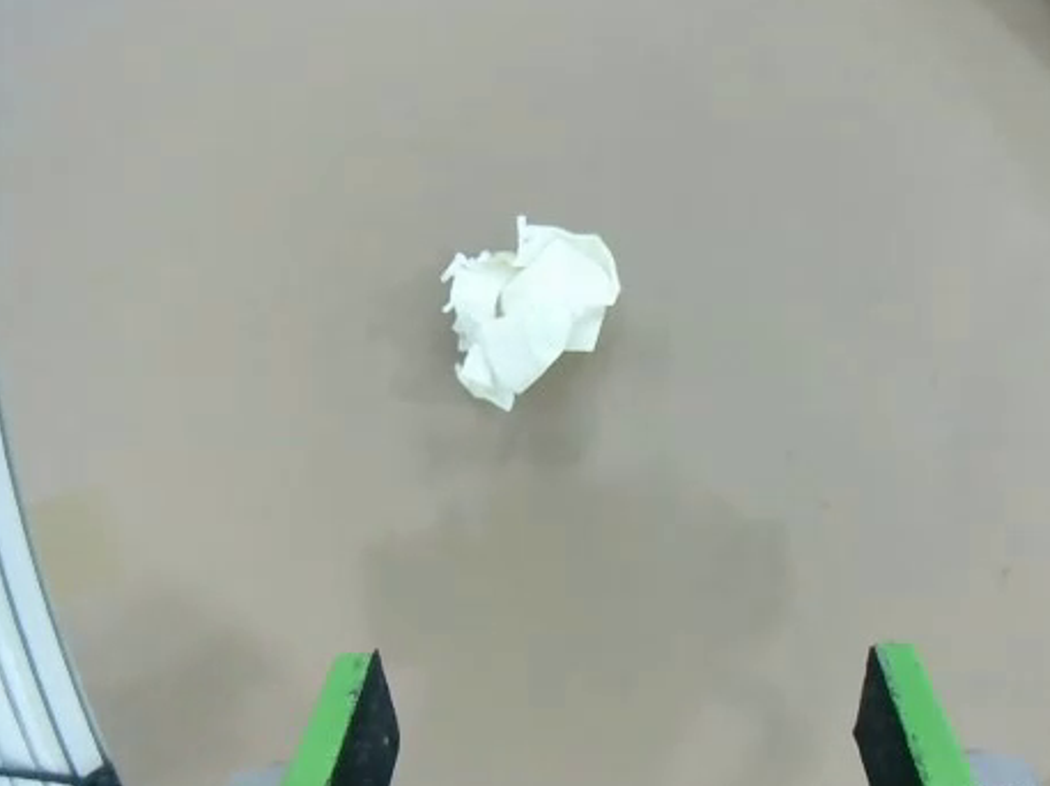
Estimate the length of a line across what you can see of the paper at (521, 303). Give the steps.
Actual size ≈ 6.5 cm
Endpoints: (461, 348), (604, 244)
Size in pixels = √((604 − 461)² + (348 − 244)²) = 177 px
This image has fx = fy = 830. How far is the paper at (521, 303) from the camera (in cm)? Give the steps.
Distance = focal length × actual size / size in pixels = 830 × 6.5 / 177 = 30.5 cm
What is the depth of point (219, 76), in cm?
29.2
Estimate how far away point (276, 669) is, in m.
0.294
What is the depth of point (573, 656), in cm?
30.9
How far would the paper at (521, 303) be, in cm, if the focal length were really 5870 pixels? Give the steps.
Distance = focal length × actual size / size in pixels = 5870 × 6.5 / 177 = 215.6 cm
